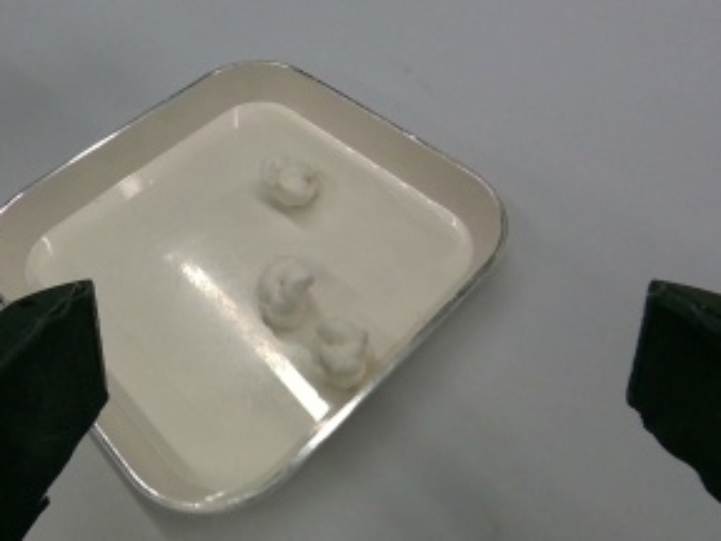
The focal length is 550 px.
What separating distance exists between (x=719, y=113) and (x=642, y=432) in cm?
15.5

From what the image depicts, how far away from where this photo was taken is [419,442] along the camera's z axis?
0.164 metres

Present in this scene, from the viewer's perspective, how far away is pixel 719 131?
0.237 metres

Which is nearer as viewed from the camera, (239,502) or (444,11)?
(239,502)

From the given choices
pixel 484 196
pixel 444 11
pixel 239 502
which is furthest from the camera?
pixel 444 11

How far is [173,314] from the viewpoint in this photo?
18.7 cm

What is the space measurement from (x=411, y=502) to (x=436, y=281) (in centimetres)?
7.3

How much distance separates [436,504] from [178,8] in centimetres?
28.8

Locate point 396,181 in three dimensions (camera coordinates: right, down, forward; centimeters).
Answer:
(1.4, -3.6, 21.9)

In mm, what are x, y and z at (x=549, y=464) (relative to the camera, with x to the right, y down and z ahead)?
(54, 56, 161)

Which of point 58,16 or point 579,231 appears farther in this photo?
point 58,16

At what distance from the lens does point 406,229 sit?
207 millimetres

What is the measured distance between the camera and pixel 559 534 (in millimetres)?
151

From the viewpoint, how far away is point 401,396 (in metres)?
0.172

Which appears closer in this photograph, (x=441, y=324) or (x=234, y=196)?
(x=441, y=324)

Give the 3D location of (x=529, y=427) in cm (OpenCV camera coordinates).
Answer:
(5.0, 4.7, 16.7)

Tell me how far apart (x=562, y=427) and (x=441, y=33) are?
202mm

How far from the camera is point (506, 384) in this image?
175 millimetres

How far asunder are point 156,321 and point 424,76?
0.168 m

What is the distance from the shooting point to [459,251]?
20.0 cm

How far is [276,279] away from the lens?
18.1 cm

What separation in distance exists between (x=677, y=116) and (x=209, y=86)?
0.666 ft

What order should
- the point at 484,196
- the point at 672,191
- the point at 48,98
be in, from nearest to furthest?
the point at 484,196 < the point at 672,191 < the point at 48,98
